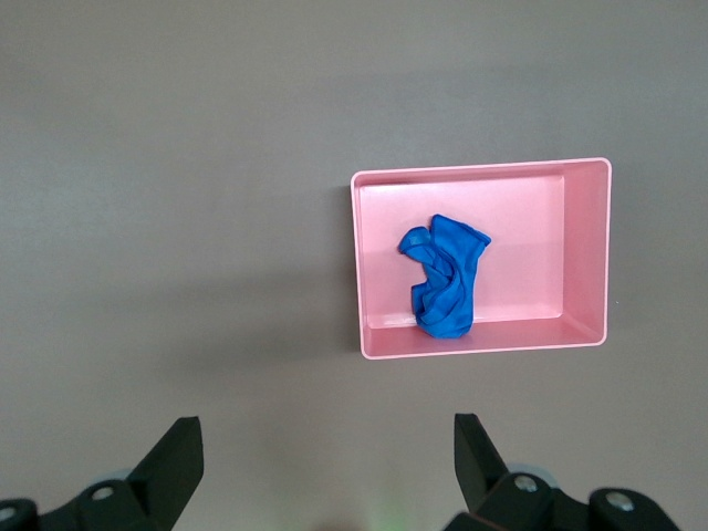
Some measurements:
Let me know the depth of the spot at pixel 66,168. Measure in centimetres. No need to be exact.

62 cm

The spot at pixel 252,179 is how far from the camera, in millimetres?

617 mm

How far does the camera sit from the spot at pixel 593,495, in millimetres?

99 mm

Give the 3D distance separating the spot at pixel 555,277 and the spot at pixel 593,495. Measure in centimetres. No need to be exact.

59 cm

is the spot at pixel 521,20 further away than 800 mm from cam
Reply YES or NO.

NO

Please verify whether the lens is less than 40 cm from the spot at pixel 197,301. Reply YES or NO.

NO

